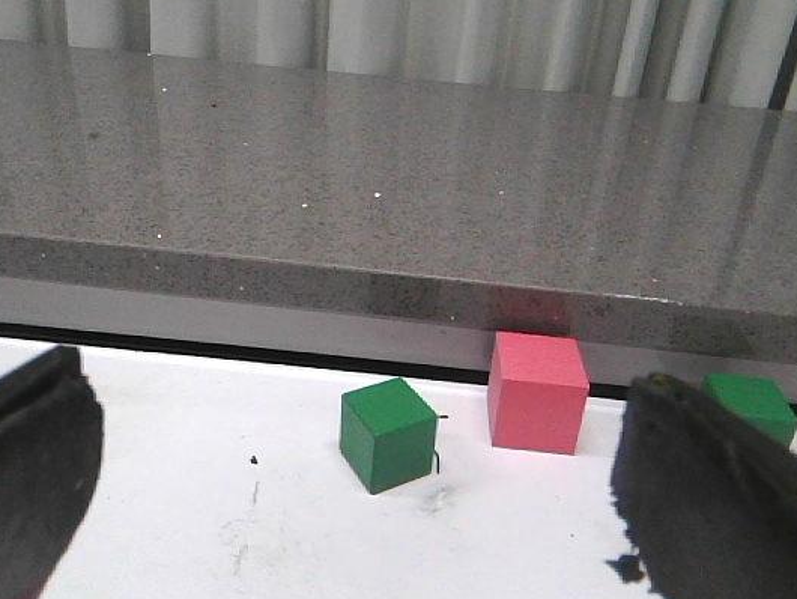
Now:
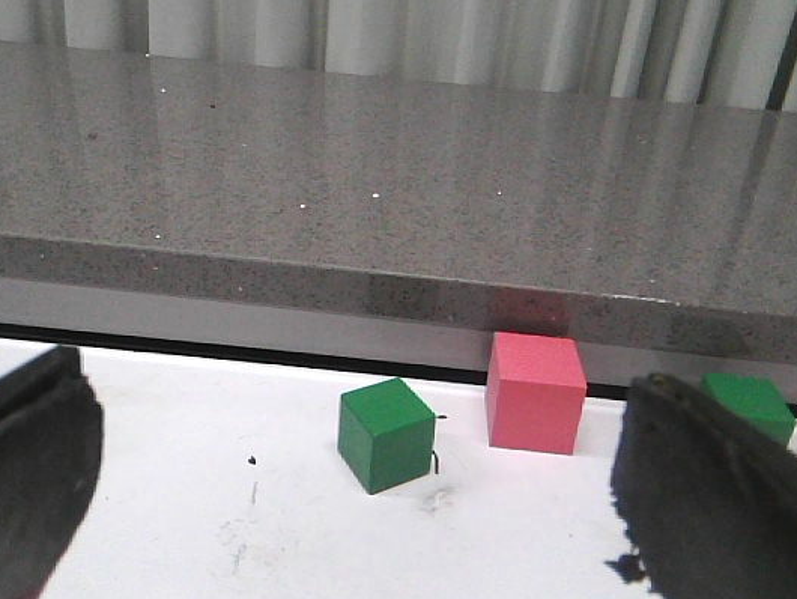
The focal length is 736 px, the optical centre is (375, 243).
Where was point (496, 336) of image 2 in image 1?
[498, 335]
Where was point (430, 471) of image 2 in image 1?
[432, 471]
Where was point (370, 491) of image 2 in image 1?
[372, 491]
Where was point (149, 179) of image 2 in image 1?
[151, 179]
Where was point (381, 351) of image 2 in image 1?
[382, 351]
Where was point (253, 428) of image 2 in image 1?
[255, 427]
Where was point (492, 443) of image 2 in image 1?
[494, 443]
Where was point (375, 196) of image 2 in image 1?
[376, 195]
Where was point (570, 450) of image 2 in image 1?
[572, 450]
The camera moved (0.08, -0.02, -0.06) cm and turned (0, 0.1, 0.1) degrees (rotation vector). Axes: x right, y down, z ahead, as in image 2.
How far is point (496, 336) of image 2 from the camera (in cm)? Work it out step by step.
Same point in image 1: (498, 335)
Lens distortion: small
Without the rotation = (498, 335) rotated by (0, -0.1, -0.1) degrees = (497, 335)
Shift in x = 497 - 496 = 1 px, too small to triangulate
Estimated depth: about 55.8 cm
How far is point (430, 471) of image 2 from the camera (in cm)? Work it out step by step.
Same point in image 1: (432, 471)
Lens distortion: small
Without the rotation = (432, 471) rotated by (0, -0.1, -0.1) degrees = (431, 471)
Shift in x = 431 - 430 = 1 px, too small to triangulate
Estimated depth: about 51.0 cm
